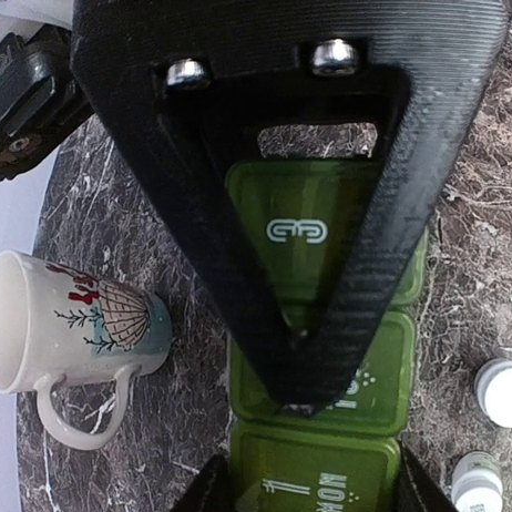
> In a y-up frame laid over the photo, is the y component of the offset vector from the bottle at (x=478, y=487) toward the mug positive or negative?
positive
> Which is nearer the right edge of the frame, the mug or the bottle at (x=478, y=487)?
the bottle
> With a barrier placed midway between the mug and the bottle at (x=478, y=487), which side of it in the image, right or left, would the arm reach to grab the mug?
left
